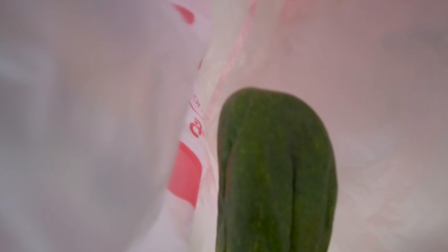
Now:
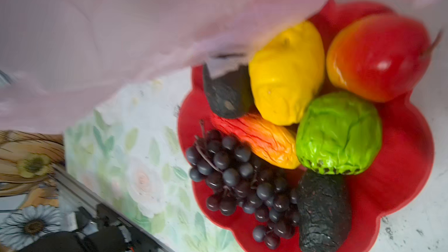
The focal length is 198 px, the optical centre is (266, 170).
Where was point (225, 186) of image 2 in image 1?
out of view
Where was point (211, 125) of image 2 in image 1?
out of view
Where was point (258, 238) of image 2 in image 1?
out of view
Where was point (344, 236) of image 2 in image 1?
out of view
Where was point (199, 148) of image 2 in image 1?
out of view
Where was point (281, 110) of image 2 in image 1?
out of view
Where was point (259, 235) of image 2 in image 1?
out of view
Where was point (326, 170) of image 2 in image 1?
out of view
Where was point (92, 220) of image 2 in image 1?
out of view
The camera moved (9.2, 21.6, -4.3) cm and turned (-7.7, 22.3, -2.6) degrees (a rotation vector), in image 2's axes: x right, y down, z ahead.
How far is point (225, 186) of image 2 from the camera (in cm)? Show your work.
Same point in image 1: out of view, so can't triangulate
Estimated depth ≈ 22.9 cm
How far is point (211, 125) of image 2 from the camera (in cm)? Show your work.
Same point in image 1: out of view, so can't triangulate
Estimated depth ≈ 23.3 cm
